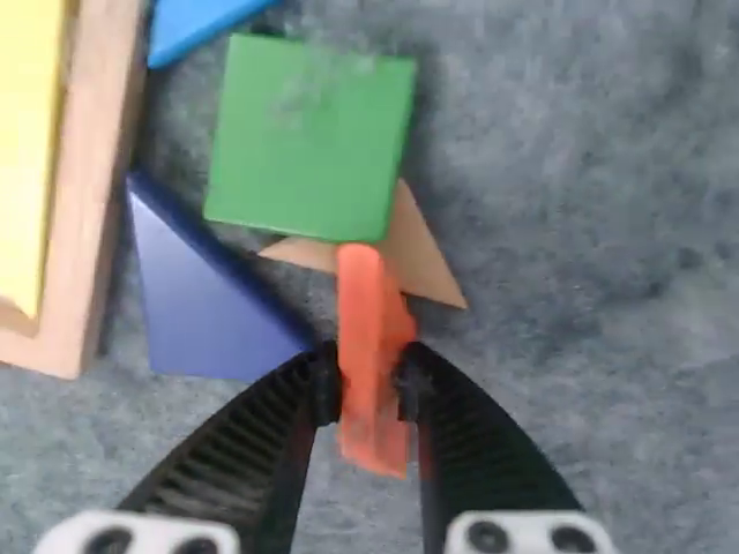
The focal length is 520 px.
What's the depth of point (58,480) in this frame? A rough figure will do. Roughly 15 cm
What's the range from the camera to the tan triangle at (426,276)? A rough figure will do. Roughly 11 cm
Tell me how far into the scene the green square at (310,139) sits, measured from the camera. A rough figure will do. Roughly 10 cm
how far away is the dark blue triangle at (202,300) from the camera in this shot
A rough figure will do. Roughly 11 cm
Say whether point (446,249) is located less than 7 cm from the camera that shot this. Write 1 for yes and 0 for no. 0
